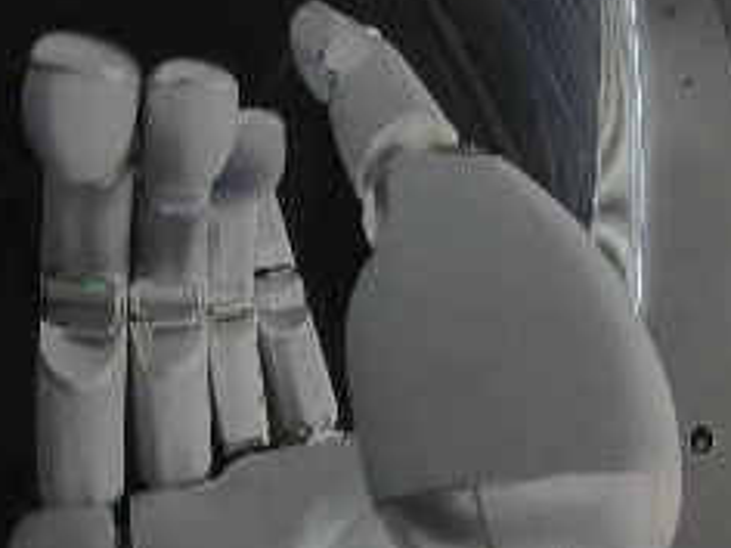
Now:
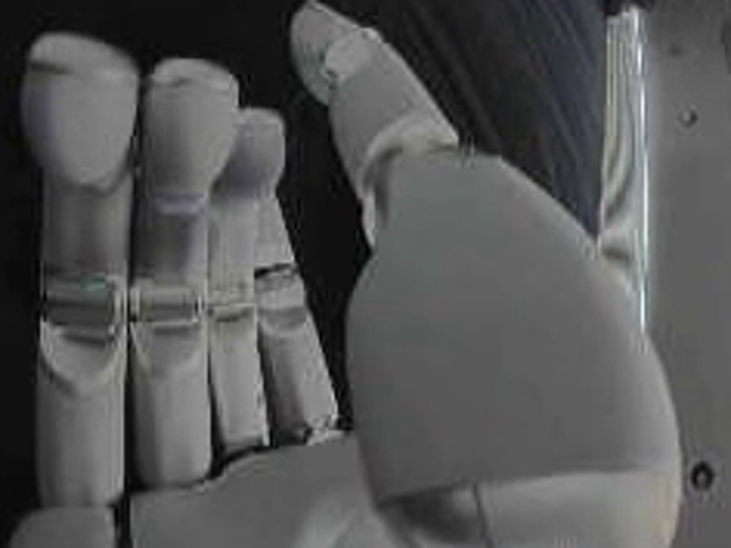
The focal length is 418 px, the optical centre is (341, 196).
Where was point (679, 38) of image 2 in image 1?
[675, 3]
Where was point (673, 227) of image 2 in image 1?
[670, 193]
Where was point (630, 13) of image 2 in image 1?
out of view
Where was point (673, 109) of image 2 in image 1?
[669, 75]
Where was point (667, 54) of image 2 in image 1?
[662, 18]
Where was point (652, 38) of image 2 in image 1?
[646, 2]
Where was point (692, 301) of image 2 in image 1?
[690, 268]
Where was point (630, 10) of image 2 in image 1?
out of view
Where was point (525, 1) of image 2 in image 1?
out of view
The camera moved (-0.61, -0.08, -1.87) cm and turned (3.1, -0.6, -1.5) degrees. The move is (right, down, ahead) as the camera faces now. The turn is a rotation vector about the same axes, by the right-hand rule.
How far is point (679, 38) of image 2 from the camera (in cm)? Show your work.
Same point in image 1: (675, 3)
Lens distortion: too large to triangulate
Depth by eye ~ 182.9 cm
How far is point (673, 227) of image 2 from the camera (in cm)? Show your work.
Same point in image 1: (670, 193)
Lens distortion: too large to triangulate
Depth by eye ~ 144.0 cm
